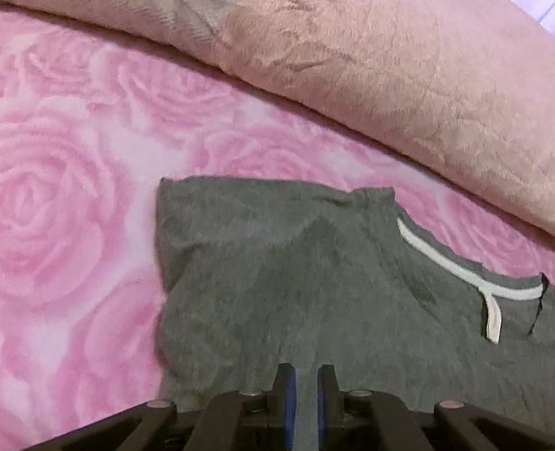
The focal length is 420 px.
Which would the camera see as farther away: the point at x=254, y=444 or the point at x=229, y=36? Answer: The point at x=229, y=36
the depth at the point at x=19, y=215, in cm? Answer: 20.3 cm
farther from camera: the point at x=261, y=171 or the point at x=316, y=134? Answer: The point at x=316, y=134
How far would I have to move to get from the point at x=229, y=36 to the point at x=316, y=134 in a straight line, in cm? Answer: 10.5 cm
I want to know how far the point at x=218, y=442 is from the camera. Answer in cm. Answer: 7.5 cm
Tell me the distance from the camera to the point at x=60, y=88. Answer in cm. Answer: 26.4 cm
